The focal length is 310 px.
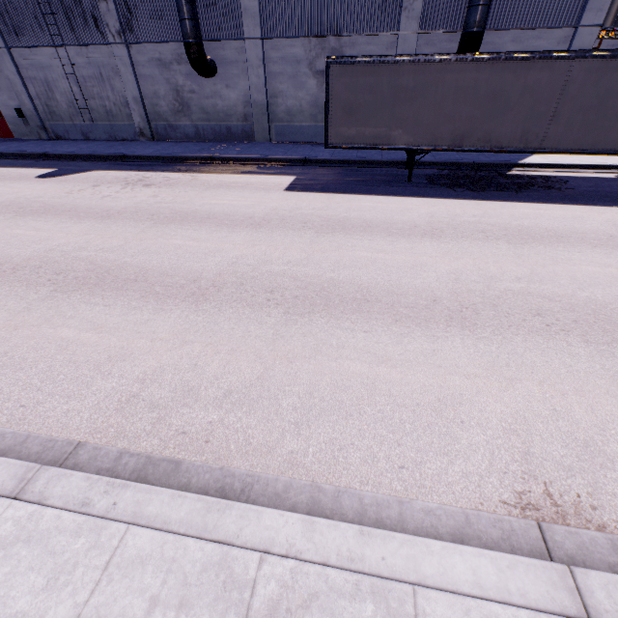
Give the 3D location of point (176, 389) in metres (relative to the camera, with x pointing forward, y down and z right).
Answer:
(4.37, 1.14, -1.88)

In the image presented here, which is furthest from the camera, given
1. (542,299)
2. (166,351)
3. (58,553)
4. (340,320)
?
(542,299)

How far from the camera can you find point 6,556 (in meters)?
2.64

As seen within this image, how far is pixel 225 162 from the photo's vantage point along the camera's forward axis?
15727 mm

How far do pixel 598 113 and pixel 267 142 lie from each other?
15.6 meters

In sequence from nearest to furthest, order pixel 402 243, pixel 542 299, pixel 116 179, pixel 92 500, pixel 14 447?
pixel 92 500 → pixel 14 447 → pixel 542 299 → pixel 402 243 → pixel 116 179

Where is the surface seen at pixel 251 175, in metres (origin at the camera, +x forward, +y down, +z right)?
(13.91, -6.02, -2.59)

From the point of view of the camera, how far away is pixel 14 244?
8.33 m

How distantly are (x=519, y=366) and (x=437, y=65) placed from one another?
34.7 feet

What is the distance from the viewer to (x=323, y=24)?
15.8 m

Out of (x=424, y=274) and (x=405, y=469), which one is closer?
(x=405, y=469)

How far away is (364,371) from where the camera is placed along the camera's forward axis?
4586 millimetres

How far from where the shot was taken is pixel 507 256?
740 centimetres

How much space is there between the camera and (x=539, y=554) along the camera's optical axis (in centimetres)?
276

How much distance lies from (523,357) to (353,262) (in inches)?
152

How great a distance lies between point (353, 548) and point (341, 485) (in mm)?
703

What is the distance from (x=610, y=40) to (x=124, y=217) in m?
30.7

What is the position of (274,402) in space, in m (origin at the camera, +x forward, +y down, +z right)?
(4.17, 1.26, -0.46)

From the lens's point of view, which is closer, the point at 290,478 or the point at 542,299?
the point at 290,478

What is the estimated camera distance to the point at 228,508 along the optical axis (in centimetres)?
289

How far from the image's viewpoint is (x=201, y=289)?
254 inches

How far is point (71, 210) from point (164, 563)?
1183cm

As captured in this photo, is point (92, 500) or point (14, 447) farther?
point (14, 447)
